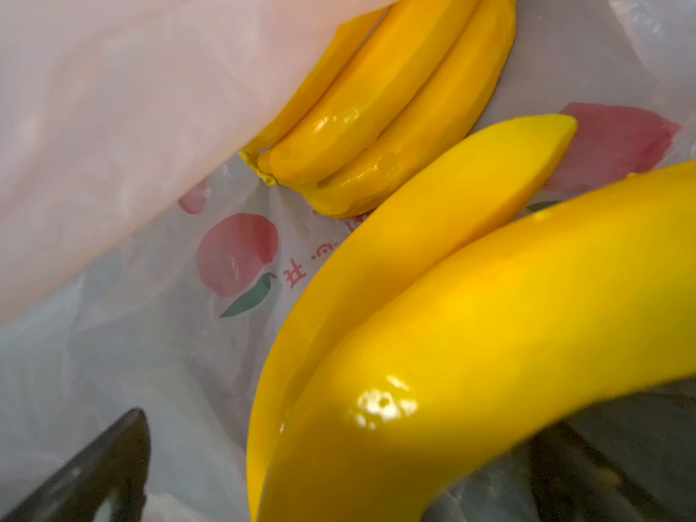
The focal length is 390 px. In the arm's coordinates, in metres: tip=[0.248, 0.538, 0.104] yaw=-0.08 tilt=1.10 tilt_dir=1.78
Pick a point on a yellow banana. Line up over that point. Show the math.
Yellow banana: pixel (409, 42)
Going straight down, the gripper lands at: (448, 443)
Gap right in the image ≈ 0.024 m (measured in the arm's xy plane; from this camera angle, the point appears left of the landing spot)
Gap up in the image ≈ 0.129 m
Image right, in the arm's axes = (cos(yaw), sin(yaw)) = (cos(-0.08), sin(-0.08)) = (0.997, -0.080)
Image up, in the arm's axes = (-sin(yaw), cos(yaw)) = (0.080, 0.997)
Move = gap right × image right + gap up × image up = 0.024 × (0.997, -0.080) + 0.129 × (0.080, 0.997) = (0.034, 0.127) m
New position = tip + move = (0.248, 0.538) + (0.034, 0.127) = (0.282, 0.665) m
Distance to move = √(0.034² + 0.127²) = 0.131 m
Lined up already (within 0.02 m)? 0.131 ≥ 0.02, so no
